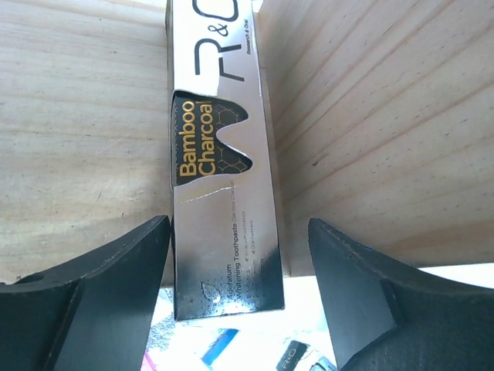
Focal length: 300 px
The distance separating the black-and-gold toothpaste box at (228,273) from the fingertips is 35 millimetres.
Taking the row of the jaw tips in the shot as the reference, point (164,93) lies above it.
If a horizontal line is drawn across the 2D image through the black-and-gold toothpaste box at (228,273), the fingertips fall above it.
